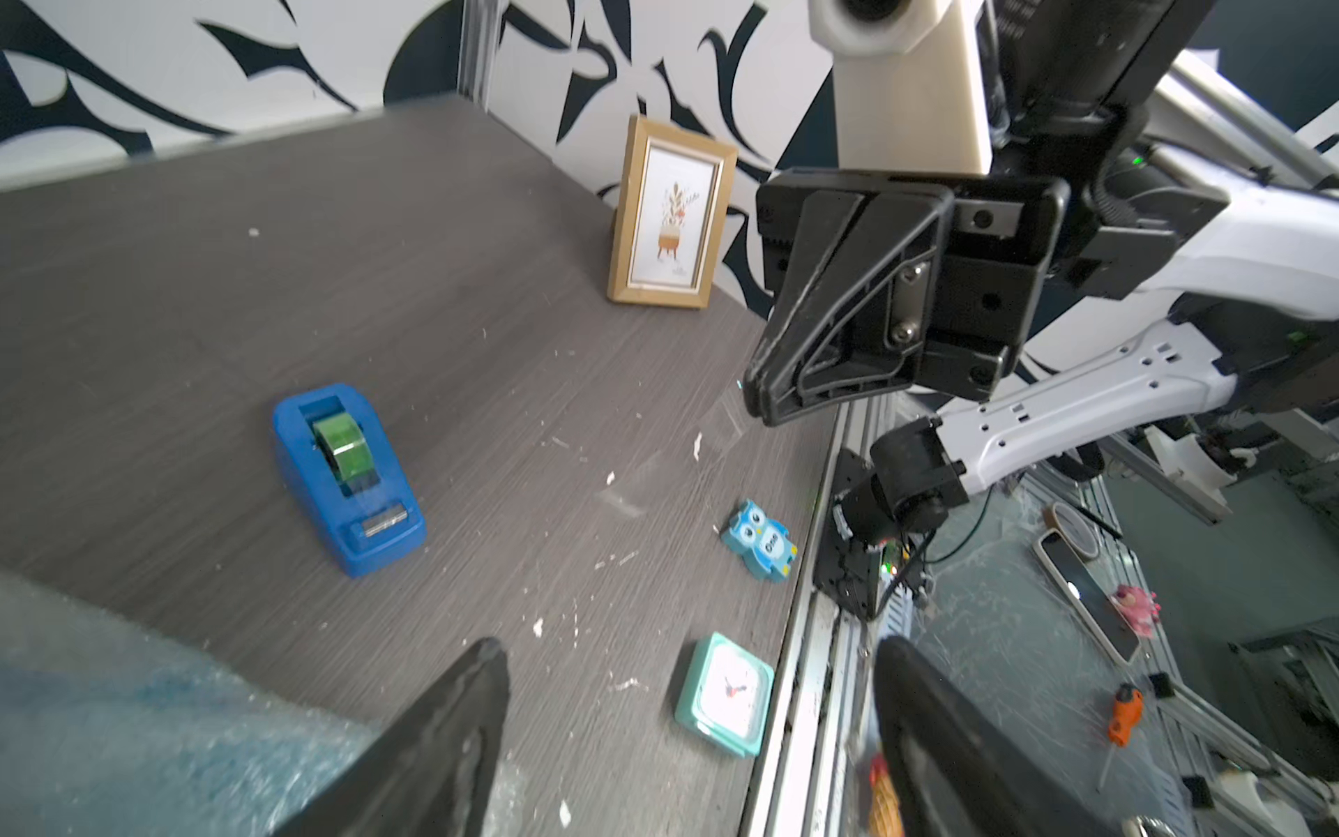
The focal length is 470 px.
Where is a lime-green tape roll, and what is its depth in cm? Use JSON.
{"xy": [337, 431], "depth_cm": 30.4}
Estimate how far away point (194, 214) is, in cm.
42.4
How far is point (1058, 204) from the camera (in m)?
0.137
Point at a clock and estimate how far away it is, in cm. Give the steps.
Location: (727, 687)
Endpoints: (685, 681), (768, 707)
Size in pixels = √((768 − 685)² + (707 − 681)²) = 87 px
Actual size ≈ 6.8 cm
Depth = focal length × actual size / size in pixels = 470 × 6.8 / 87 = 36.7 cm
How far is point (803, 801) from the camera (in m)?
0.357
